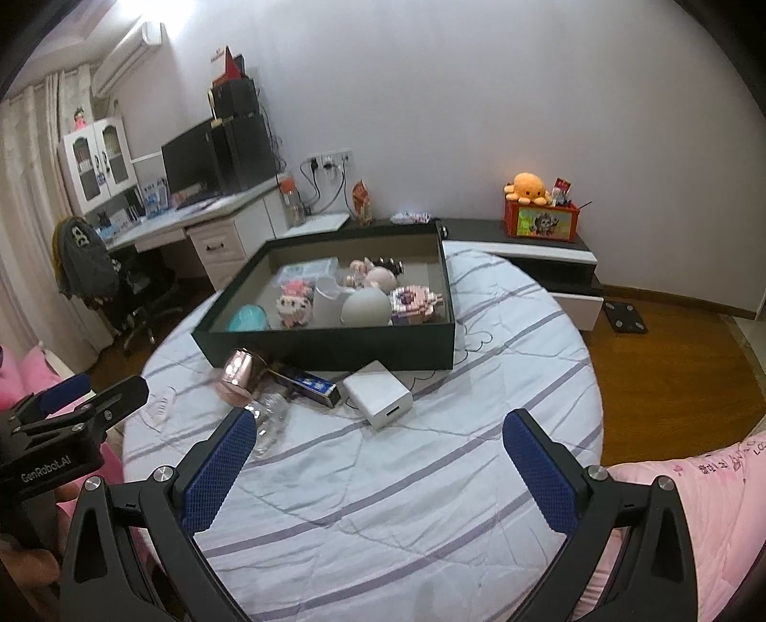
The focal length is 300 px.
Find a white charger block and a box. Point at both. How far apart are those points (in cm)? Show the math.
White charger block: at (376, 392), depth ≈ 23.8 cm
Box: at (426, 346), depth ≈ 25.4 cm
Offset in the image plane ≈ 5.7 cm
Depth offset = 25.4 - 23.8 = 1.6 cm
Straight-line distance = sqrt(offset in the image plane^2 + depth offset^2) = sqrt(5.7^2 + 1.6^2) = 5.9 cm
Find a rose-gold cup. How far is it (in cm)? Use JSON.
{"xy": [243, 372], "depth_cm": 25.7}
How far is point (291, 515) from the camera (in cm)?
17.9
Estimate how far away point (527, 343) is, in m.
0.275
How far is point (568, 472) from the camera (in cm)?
6.4
